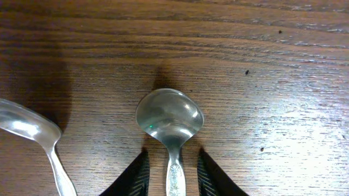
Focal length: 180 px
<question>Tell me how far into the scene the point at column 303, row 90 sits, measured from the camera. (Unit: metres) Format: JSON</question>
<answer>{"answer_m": 0.079}</answer>
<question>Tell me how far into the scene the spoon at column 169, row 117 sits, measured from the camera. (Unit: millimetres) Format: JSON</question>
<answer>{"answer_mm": 79}</answer>
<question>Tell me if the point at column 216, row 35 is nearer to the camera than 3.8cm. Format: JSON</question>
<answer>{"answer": false}</answer>
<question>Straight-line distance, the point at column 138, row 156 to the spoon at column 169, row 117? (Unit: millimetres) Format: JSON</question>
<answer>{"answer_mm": 25}</answer>
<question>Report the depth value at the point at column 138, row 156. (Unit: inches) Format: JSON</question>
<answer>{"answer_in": 3.3}</answer>
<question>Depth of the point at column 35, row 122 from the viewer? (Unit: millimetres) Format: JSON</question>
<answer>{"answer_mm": 79}</answer>
